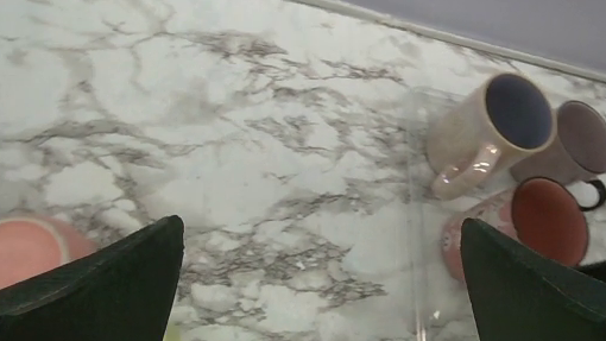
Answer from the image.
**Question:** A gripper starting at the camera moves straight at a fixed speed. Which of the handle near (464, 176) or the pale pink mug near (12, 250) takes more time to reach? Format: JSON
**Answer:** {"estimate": "the handle"}

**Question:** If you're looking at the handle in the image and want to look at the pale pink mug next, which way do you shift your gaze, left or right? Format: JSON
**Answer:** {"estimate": "left"}

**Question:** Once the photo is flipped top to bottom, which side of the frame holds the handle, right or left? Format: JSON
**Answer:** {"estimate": "right"}

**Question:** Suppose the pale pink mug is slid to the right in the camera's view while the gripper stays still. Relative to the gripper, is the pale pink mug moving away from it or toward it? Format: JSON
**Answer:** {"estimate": "toward it"}

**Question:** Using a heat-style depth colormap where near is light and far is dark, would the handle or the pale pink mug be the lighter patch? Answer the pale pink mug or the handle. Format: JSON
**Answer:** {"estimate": "the pale pink mug"}

